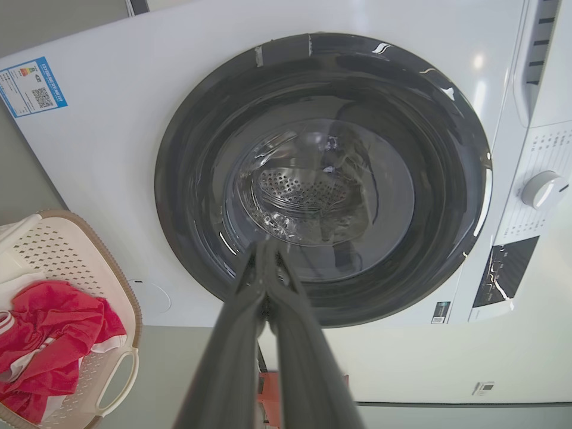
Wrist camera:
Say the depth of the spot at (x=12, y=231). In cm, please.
32.3 cm
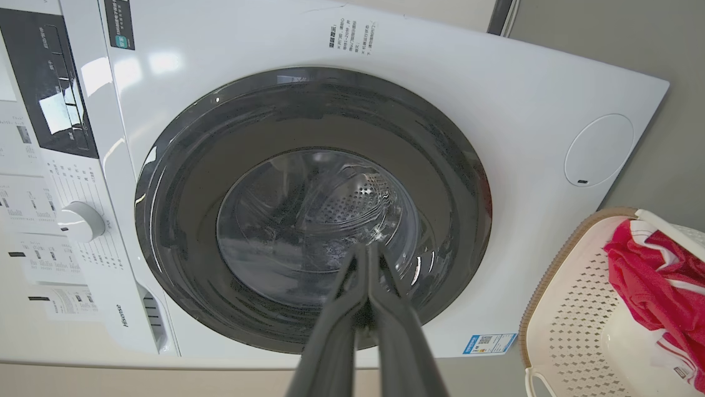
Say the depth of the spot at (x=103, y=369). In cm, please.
114.5 cm
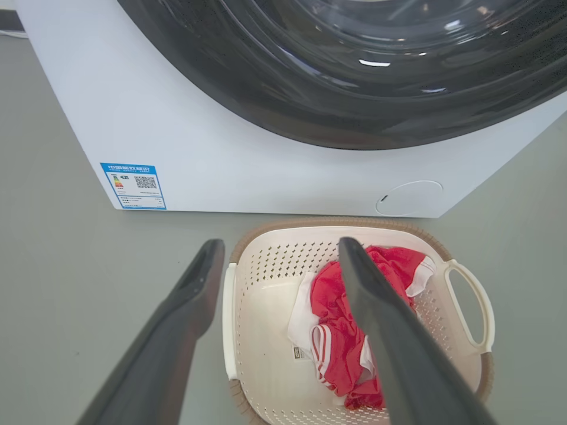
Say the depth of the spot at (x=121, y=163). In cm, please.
38.3 cm
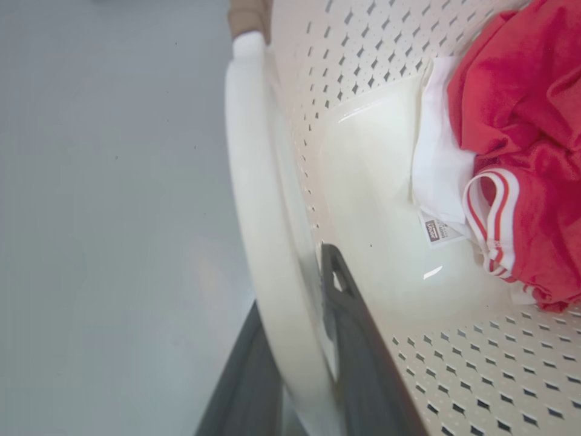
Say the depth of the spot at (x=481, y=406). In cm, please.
13.7 cm
